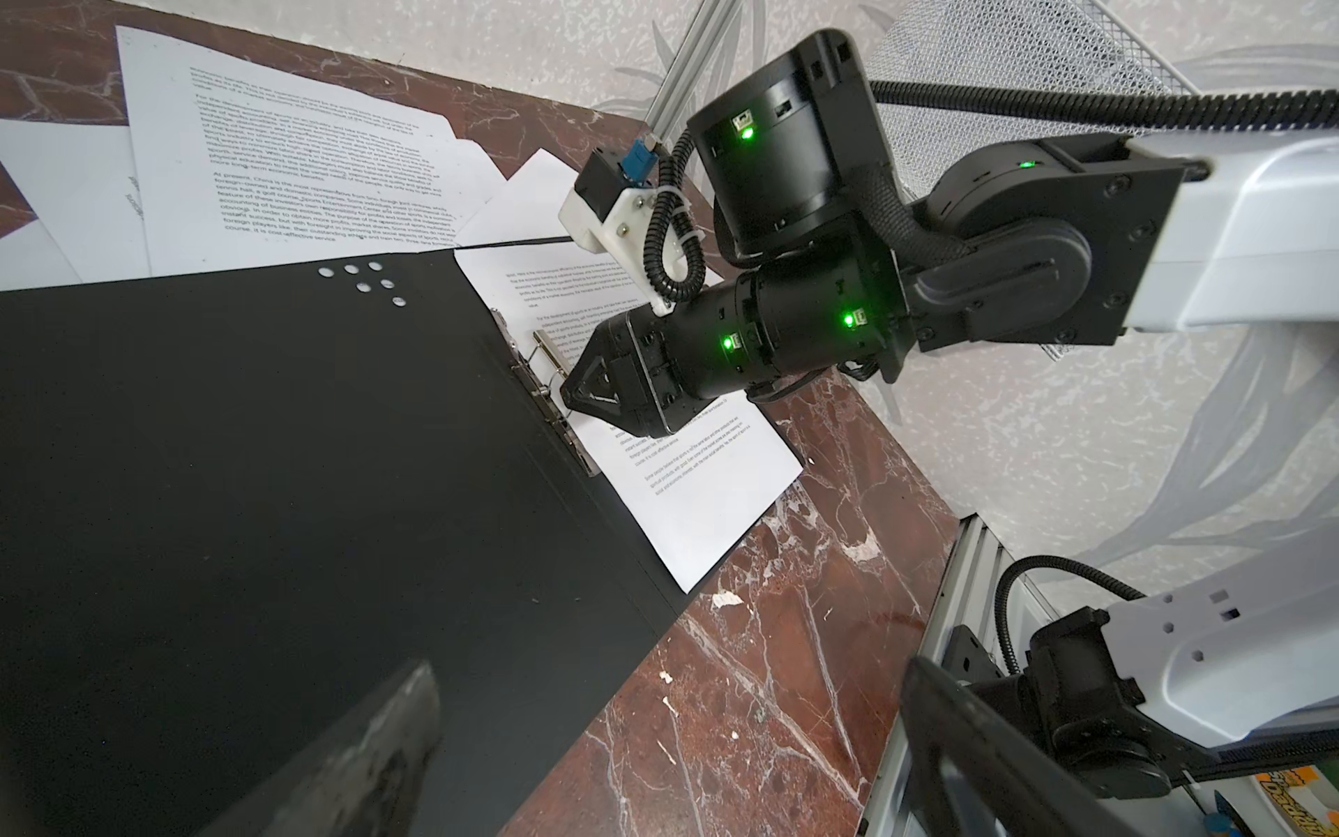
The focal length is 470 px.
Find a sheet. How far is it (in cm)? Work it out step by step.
Position in the image: (286, 167)
Endpoints: (134, 152), (448, 122)
Span in the image = √((448 - 134)² + (152 - 122)²) = 315 px
Actual span ≈ 23.0 cm
Depth = focal length × actual span / span in the image = 470 × 23.0 / 315 = 34.3 cm
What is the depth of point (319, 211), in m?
0.320
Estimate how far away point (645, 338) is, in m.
0.250
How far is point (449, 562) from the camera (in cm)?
24.9
